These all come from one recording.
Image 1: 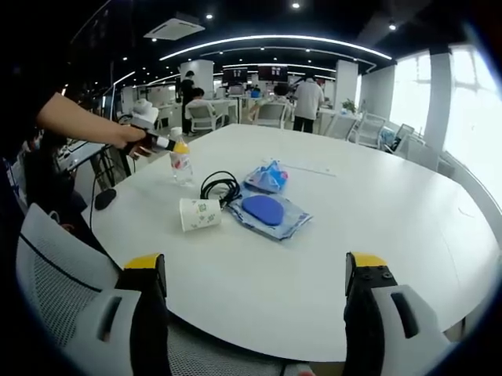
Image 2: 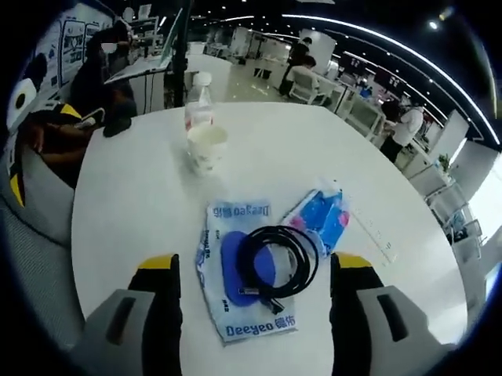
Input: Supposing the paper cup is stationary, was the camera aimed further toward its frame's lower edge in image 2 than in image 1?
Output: yes
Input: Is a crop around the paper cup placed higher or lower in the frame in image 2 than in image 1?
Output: higher
